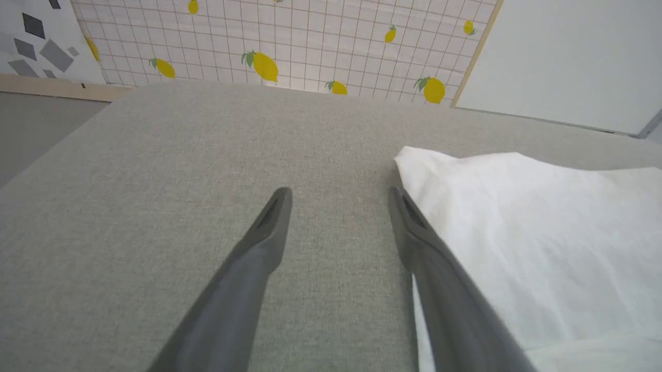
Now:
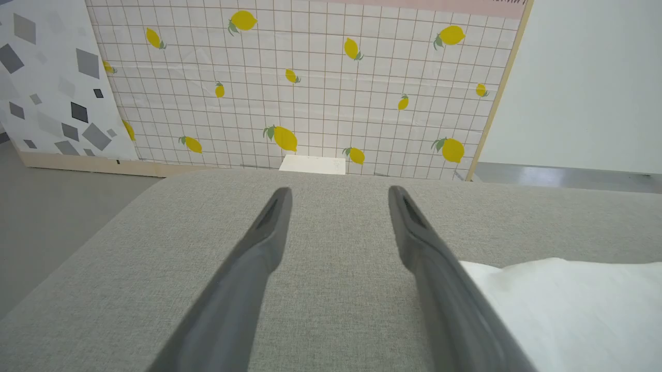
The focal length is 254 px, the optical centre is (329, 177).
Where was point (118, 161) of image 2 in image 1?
[83, 85]
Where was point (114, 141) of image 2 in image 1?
[76, 61]
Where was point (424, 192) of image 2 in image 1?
[402, 109]
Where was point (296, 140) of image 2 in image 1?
[277, 69]
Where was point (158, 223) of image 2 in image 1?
[140, 121]
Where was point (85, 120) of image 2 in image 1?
[41, 35]
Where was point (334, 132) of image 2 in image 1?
[317, 62]
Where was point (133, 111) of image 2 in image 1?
[96, 26]
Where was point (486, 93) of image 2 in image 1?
[473, 31]
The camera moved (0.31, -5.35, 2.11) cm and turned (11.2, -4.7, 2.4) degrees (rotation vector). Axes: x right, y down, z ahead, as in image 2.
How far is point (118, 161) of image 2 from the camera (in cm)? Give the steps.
In image 1: (83, 85)
Lens distortion: too large to triangulate
Depth by eye ≈ 97.3 cm
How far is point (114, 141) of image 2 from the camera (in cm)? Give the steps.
In image 1: (76, 61)
Lens distortion: too large to triangulate
Depth by eye ≈ 92.4 cm
